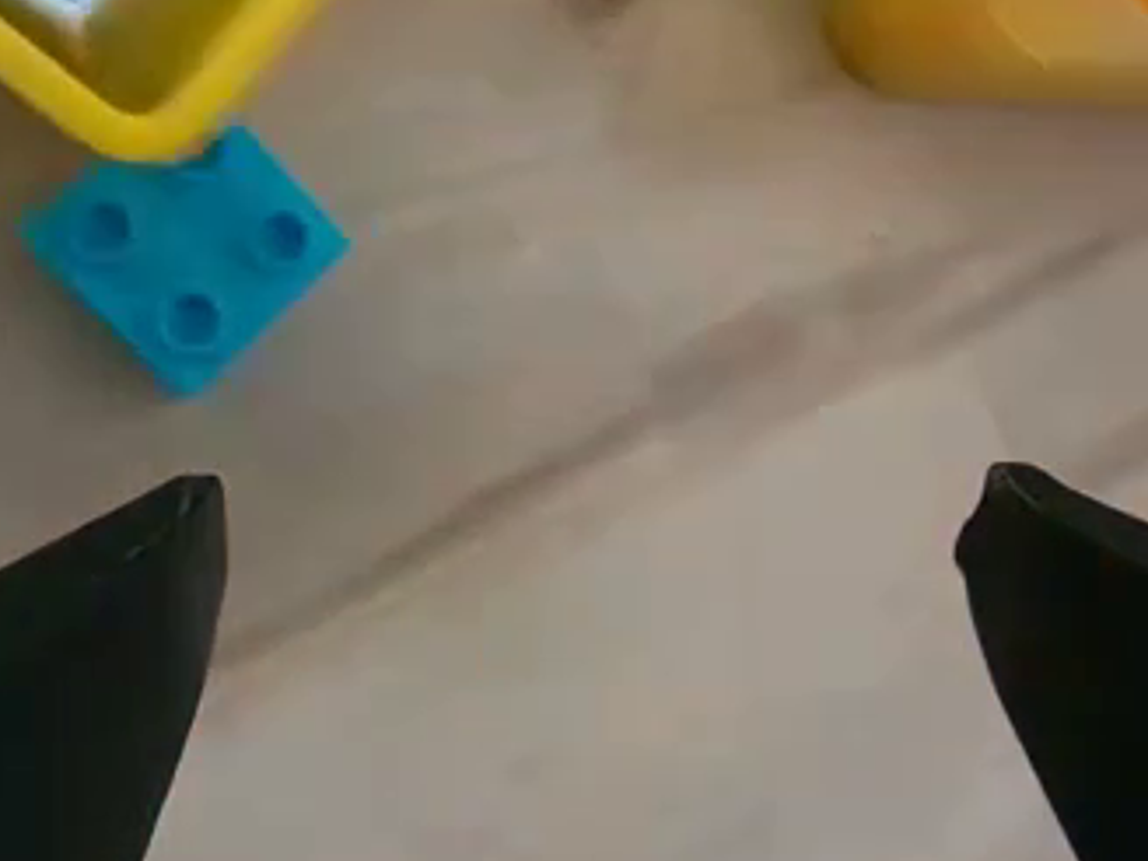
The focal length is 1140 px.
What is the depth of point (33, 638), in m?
0.071
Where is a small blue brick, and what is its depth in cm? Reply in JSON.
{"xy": [187, 253], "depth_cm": 15.1}
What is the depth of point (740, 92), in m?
0.203
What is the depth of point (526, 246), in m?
0.189
